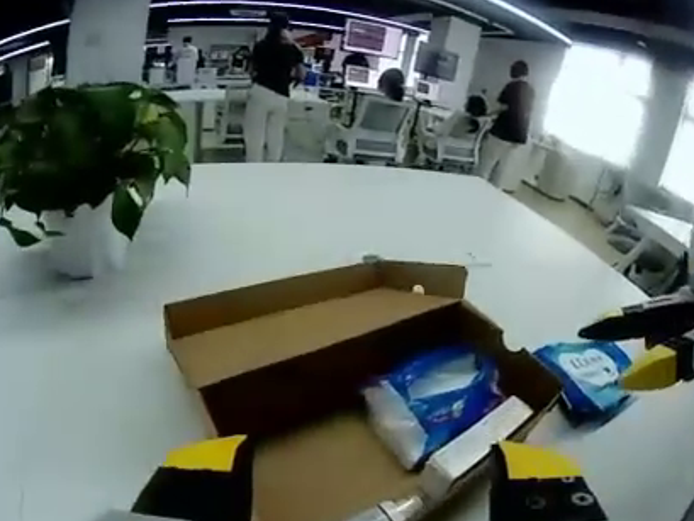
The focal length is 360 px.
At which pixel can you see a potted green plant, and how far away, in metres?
(85, 168), 0.343 metres

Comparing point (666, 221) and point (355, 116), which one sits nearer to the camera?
point (666, 221)

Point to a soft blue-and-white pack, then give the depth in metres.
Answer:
(431,397), 0.295 metres

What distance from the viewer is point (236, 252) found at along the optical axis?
1.881 ft

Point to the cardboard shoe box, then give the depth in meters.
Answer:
(258, 340), 0.330 meters

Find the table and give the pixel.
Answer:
(17, 380)

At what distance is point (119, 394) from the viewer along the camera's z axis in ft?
0.99

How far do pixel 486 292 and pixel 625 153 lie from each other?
4.53 m

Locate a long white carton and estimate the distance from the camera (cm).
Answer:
(479, 447), 24.2 cm

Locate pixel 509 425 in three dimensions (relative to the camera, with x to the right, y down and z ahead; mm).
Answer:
(139, 142, 261)

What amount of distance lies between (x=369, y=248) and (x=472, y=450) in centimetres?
44.2

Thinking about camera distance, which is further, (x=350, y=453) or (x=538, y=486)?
(x=350, y=453)

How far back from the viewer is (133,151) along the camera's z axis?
0.41 metres

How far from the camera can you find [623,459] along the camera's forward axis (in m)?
0.28

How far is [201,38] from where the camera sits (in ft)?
16.38

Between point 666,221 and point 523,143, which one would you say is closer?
point 666,221

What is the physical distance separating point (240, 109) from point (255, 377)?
283.5 cm

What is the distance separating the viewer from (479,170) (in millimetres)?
3331

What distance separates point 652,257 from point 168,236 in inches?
101.60

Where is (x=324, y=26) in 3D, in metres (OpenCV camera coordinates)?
(-0.471, -4.240, 5.453)

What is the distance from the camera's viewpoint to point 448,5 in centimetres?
416.5

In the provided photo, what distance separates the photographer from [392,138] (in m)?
2.75
